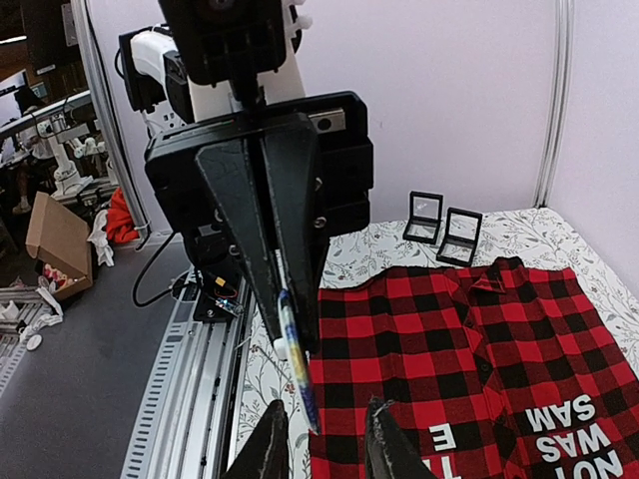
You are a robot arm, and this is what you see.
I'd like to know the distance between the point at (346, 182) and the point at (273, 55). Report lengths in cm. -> 7.4 cm
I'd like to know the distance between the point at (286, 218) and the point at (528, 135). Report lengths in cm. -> 80.5 cm
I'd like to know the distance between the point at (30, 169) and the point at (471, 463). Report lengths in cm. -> 407.7 cm
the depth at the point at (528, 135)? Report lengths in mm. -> 686 mm
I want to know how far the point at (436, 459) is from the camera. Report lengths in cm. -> 31.2 cm
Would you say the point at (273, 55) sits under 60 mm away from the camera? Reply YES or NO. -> NO
